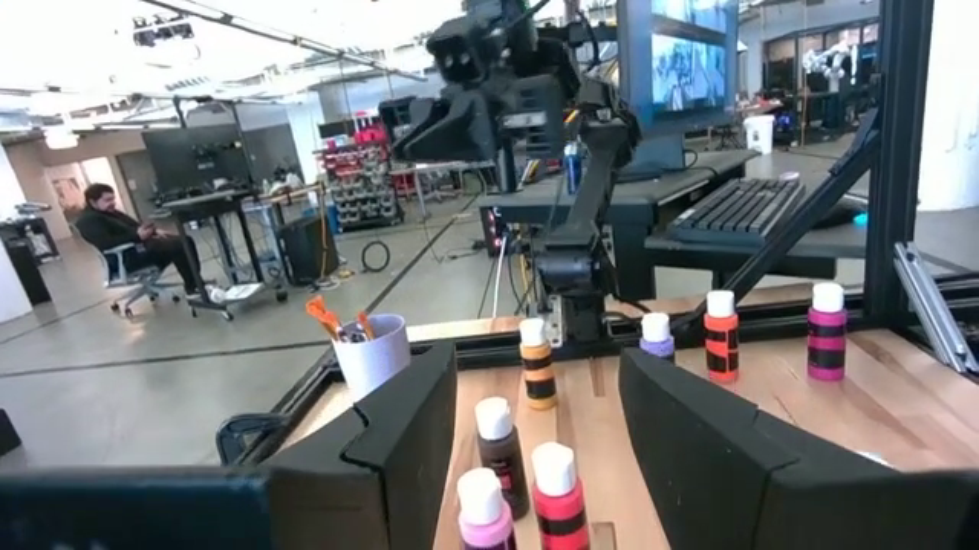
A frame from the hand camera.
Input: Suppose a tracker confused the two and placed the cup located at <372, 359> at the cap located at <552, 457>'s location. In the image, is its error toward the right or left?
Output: right
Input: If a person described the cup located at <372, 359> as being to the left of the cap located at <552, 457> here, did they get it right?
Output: yes
